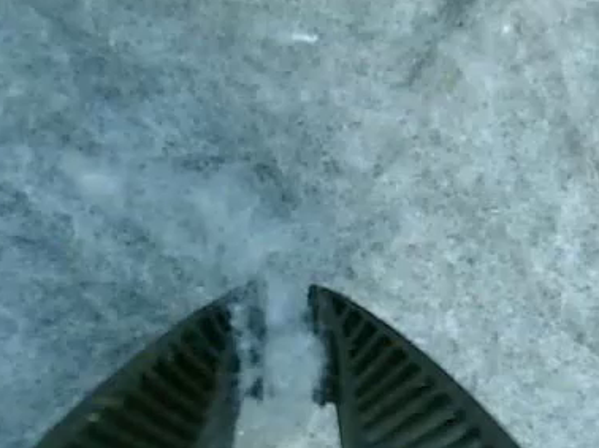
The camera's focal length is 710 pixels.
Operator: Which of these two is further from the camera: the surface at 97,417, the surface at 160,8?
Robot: It would be the surface at 160,8.
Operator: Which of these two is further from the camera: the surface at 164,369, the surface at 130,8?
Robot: It would be the surface at 130,8.
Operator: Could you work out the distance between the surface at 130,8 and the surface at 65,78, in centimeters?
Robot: 1.7 centimetres or so.
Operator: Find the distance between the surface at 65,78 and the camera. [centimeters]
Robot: I'd say 12.8 centimetres.
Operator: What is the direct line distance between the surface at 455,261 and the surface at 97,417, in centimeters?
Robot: The distance is about 7.3 centimetres.
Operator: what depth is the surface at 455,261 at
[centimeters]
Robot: About 13.7 centimetres from the camera.
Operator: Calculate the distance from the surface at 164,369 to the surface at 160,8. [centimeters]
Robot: I get 6.6 centimetres.
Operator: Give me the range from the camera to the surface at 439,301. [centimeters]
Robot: Estimated at 13.6 centimetres.
